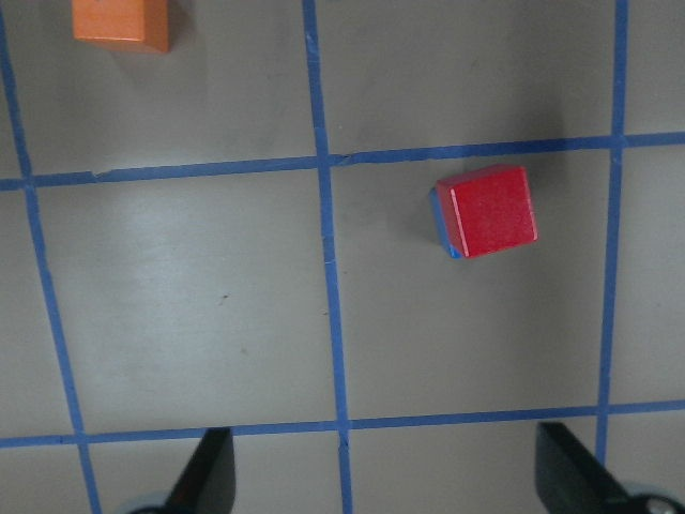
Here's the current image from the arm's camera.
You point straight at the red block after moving 80 millimetres right and 74 millimetres up.
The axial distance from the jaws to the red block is 173 millimetres.
